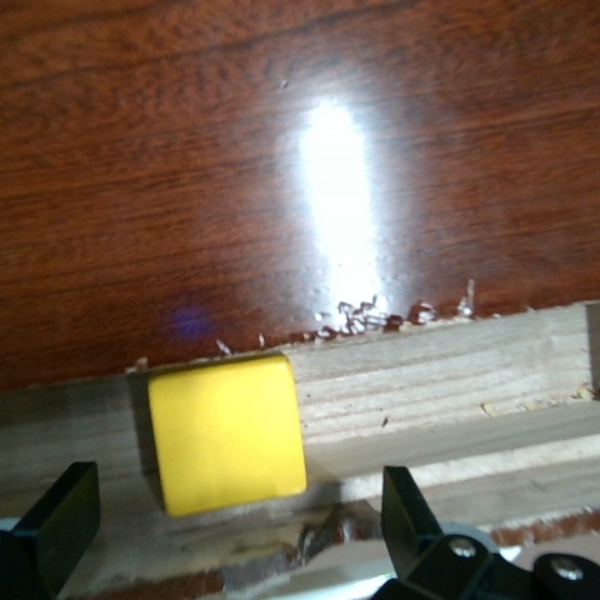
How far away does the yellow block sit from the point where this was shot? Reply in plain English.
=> The camera is separated from the yellow block by 16.4 cm.
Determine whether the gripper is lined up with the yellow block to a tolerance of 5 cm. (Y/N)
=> Y
